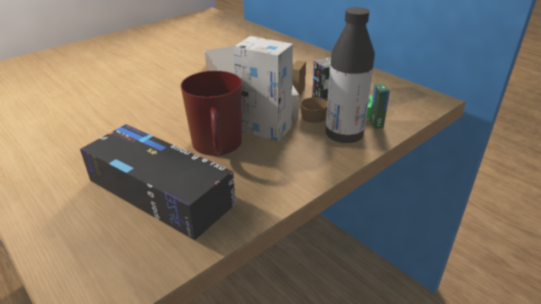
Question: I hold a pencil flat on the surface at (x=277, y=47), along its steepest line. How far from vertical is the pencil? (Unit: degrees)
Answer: about 90 deg

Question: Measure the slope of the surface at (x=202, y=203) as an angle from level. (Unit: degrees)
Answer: about 90 deg

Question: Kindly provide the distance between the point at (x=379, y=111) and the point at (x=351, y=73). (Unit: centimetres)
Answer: about 10.4 cm

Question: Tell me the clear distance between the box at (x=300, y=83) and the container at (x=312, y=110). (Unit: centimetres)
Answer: about 4.3 cm

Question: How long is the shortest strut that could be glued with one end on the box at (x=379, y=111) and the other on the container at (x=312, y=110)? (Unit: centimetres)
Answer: about 6.5 cm

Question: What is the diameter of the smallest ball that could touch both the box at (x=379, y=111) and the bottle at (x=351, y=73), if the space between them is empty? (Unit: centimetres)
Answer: about 1.8 cm

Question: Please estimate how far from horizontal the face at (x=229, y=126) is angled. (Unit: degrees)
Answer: about 87 deg

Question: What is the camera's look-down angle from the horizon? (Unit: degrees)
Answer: about 35 deg

